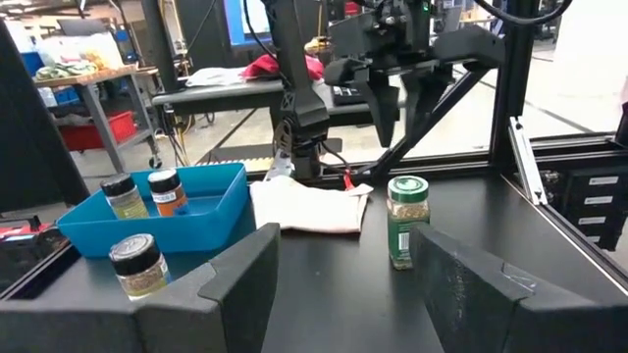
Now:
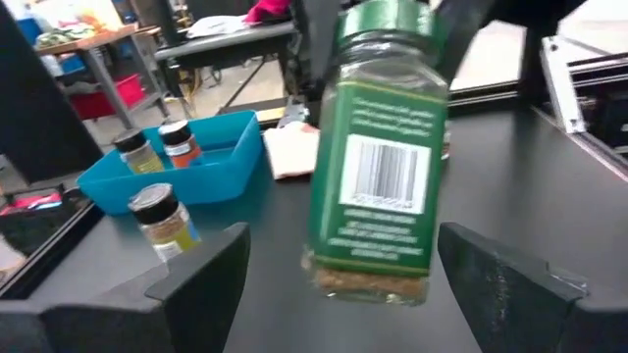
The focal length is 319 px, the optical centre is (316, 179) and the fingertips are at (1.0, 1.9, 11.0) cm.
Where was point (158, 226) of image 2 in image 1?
[136, 277]
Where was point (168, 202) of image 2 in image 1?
[149, 253]
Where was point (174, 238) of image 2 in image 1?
[150, 290]
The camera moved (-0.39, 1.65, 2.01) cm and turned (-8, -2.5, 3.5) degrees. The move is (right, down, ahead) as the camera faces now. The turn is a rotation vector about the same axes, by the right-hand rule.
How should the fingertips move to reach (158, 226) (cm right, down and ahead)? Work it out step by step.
Same point in image 1: (136, 277)
Lens distortion: small, but the point shifts too little to triangulate reliably
Estimated depth ≈ 31.0 cm
Right of the camera = (x - centre x) * depth / focal length = (158 - 316) * 31.0 / 319 = -15.4 cm
Down from the camera = (y - centre y) * depth / focal length = (226 - 179) * 31.0 / 319 = 4.6 cm
Offset = (right, down, depth) - fingertips = (-15.4, 4.6, 31.0) - (1.0, 1.9, 11.0) = (-16.4, 2.7, 20.0) cm
Would the fingertips close on that exact spot? no
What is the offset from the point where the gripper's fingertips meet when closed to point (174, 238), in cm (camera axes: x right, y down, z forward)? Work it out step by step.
Same point in image 1: (150, 290)
Lens distortion: small, but the point shifts too little to triangulate reliably
Estimated depth ≈ 32.3 cm
Right of the camera ≈ -14.6 cm
Down from the camera ≈ 6.0 cm
Offset = (right, down, depth) - fingertips = (-14.6, 6.0, 32.3) - (1.0, 1.9, 11.0) = (-15.6, 4.1, 21.3) cm
Would the fingertips close on that exact spot? no
